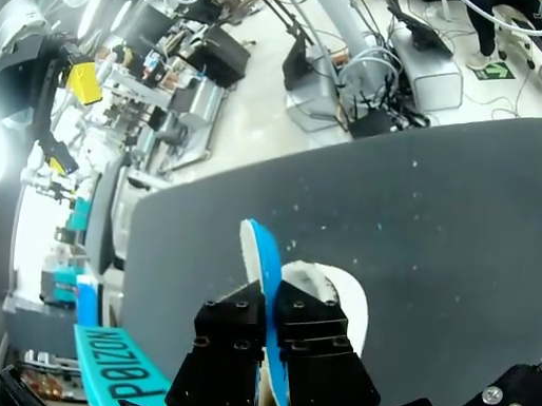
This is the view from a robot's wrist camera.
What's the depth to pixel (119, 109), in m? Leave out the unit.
2.877

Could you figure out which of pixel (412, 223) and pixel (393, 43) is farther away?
pixel (393, 43)

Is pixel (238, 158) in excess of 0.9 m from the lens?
Yes.

